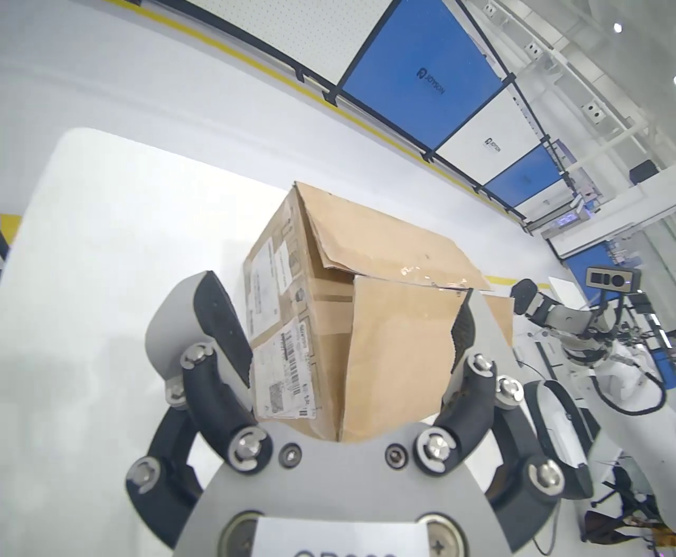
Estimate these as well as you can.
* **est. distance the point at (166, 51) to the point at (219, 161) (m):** 0.78
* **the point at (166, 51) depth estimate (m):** 1.27
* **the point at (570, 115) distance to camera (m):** 4.34
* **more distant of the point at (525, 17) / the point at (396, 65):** point at (525, 17)
